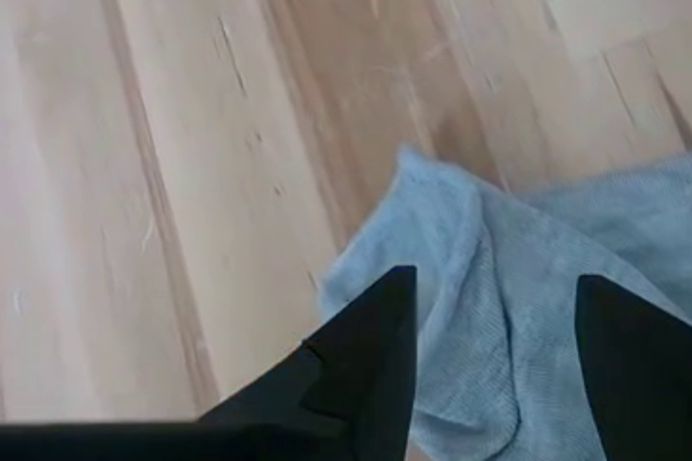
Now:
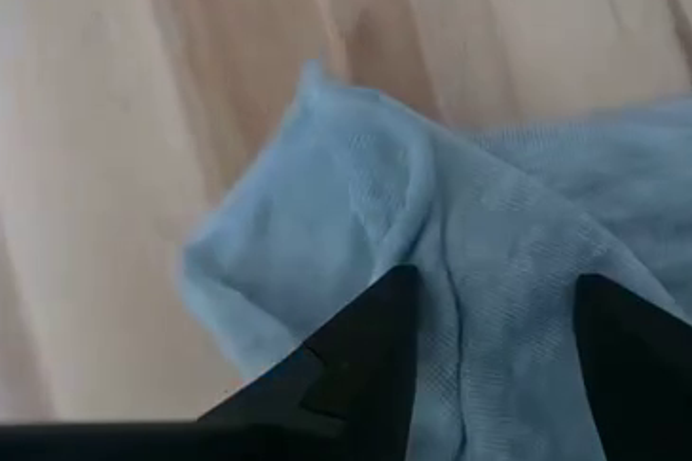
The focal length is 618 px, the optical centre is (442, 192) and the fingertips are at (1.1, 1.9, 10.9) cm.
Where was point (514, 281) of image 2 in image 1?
[549, 297]
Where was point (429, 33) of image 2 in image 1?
[492, 130]
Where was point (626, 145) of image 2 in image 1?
[632, 193]
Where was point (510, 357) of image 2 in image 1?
[550, 357]
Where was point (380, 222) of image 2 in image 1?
[443, 255]
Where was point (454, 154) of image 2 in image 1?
[503, 206]
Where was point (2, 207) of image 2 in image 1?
[189, 259]
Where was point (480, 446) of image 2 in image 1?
[532, 425]
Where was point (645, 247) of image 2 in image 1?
[649, 267]
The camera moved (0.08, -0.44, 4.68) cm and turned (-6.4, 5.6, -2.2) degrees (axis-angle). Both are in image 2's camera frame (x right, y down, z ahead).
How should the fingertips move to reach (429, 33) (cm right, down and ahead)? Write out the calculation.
Same point in image 1: (492, 130)
Lens distortion: small
Without the rotation = (492, 130) rotated by (6.4, -5.6, 2.2) degrees = (436, 60)
Disparity in y = 60 - 33 = 27 px
Pixels from centre = 60 - 192 = -132 px
Depth = (focal length × move down - pixels from centre × move ahead) / disparity = (618 × (-0.44) - (-132) × 4.68) / 27 = (-271.92 - (-617.76)) / 27 = 345.84 / 27 = 12.8 cm
Right of the camera = (x - centre x) × depth / focal length = (429 - 442) × 12.8 / 618 = -0.3 cm
Down from the camera = (y - centre y) × depth / focal length = (33 - 192) × 12.8 / 618 = -3.3 cm
Offset = (right, down, depth) - fingertips = (-0.3, -3.3, 12.8) - (1.1, 1.9, 10.9) = (-1.4, -5.2, 1.9) cm
Between the fingers? no
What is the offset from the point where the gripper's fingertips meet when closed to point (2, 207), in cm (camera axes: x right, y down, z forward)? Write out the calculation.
Same point in image 1: (189, 259)
Lens distortion: small
Without the rotation = (189, 259) rotated by (6.4, -5.6, 2.2) degrees = (116, 180)
Disparity in x = 116 - 2 = 114 px
Pixels from centre = 116 - 442 = -326 px
Depth = (focal length × move right - pixels from centre × move ahead) / disparity = (618 × 0.08 - (-326) × 4.68) / 114 = (49.44 - (-1525.68)) / 114 = 1575.12 / 114 = 13.8 cm
Right of the camera = (x - centre x) × depth / focal length = (2 - 442) × 13.8 / 618 = -9.8 cm
Down from the camera = (y - centre y) × depth / focal length = (207 - 192) × 13.8 / 618 = 0.3 cm
Offset = (right, down, depth) - fingertips = (-9.8, 0.3, 13.8) - (1.1, 1.9, 10.9) = (-10.9, -1.6, 2.9) cm
Between the fingers? no
